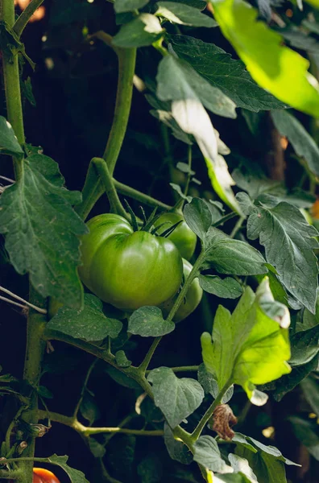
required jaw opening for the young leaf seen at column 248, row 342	58 mm
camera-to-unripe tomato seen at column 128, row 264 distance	572 mm
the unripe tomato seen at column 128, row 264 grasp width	85 mm
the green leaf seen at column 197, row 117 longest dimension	105 mm
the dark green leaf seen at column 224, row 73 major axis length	101 mm
